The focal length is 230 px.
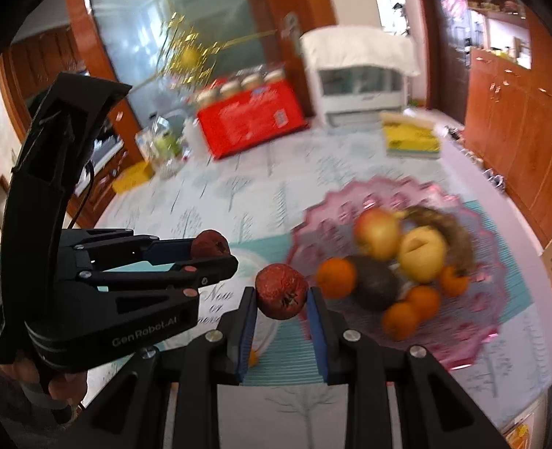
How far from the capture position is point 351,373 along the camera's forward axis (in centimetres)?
6.2

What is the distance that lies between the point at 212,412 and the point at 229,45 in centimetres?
81.8

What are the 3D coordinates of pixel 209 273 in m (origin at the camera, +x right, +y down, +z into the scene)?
(-0.040, 0.029, 0.130)

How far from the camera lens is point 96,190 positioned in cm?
122.0

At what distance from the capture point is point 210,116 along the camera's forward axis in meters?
0.535

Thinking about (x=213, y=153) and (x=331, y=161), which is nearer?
(x=331, y=161)

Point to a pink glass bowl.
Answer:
[317, 209]

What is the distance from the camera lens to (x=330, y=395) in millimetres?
183

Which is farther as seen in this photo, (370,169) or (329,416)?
(370,169)

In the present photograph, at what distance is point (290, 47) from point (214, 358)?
761 mm

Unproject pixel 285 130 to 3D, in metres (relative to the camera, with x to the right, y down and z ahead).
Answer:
(0.026, -0.263, 0.590)

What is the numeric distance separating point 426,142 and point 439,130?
2233mm

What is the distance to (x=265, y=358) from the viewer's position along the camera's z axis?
232 millimetres

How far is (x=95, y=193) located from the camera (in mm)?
1204

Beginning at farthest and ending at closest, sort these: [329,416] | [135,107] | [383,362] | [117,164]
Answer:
[117,164]
[135,107]
[329,416]
[383,362]

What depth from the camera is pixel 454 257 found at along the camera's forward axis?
0.602 ft

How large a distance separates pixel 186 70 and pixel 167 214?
0.508 metres

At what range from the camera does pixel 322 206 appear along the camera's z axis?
289mm
